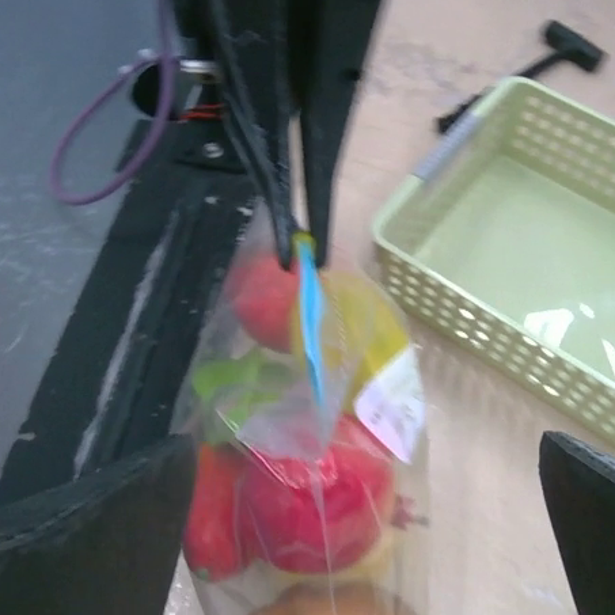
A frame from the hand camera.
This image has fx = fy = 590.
[request] State whether the fingertips appear to the right or left of the bag at <274, 513> in the image.
[reply] right
[request] Would the red fruit at <319, 502> need to travel left to come in line with the gripper, which stays still?
[reply] no
[request] Determine whether a 6 centimeters forward translation of the gripper leaves the fingertips short of the point level with the red fruit at <319, 502>.
[reply] no
